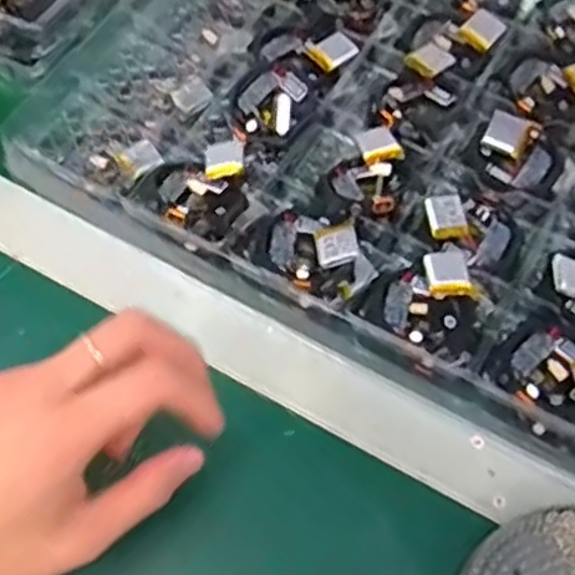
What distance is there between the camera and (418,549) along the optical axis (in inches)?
13.51

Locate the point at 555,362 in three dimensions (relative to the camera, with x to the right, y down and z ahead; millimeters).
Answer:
(130, 38, 373)

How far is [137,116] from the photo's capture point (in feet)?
1.492

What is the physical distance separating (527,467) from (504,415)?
0.028 metres

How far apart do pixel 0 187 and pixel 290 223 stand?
0.175m

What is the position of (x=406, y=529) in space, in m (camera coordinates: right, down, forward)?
(0.055, 0.114, 0.346)

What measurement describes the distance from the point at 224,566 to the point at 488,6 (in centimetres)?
38.2

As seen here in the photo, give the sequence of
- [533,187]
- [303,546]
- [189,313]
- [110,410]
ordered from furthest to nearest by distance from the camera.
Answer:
[533,187] → [189,313] → [303,546] → [110,410]

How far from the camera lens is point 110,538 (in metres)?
0.284

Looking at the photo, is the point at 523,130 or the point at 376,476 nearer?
the point at 376,476

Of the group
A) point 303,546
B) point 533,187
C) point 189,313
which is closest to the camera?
point 303,546

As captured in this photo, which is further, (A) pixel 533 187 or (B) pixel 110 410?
(A) pixel 533 187

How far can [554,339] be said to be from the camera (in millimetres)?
387

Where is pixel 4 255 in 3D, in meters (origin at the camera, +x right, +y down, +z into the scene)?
(-0.158, -0.018, 0.407)

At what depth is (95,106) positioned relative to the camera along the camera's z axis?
44.9 centimetres

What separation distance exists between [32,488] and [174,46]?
31.8cm

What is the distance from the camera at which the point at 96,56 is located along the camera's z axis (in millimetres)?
466

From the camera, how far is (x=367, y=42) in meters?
0.469

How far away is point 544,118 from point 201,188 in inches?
8.31

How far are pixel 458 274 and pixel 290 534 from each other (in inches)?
6.24

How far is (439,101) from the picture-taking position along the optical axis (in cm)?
45.9

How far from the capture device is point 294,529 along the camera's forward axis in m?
0.344
